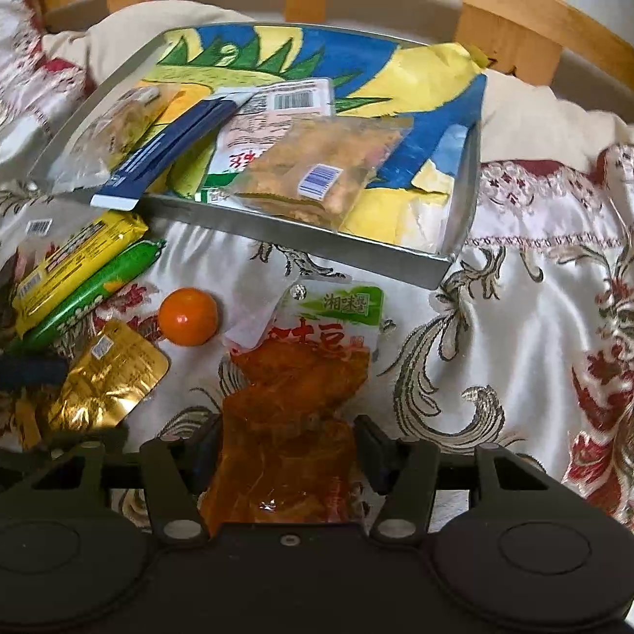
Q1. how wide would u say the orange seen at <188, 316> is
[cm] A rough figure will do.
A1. ~4 cm

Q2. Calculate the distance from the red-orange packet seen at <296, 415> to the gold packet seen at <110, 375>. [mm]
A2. ~116 mm

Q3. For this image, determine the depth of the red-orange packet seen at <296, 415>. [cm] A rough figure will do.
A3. ~14 cm

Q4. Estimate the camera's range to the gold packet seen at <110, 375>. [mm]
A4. ~189 mm

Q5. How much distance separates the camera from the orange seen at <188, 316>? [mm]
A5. ~193 mm

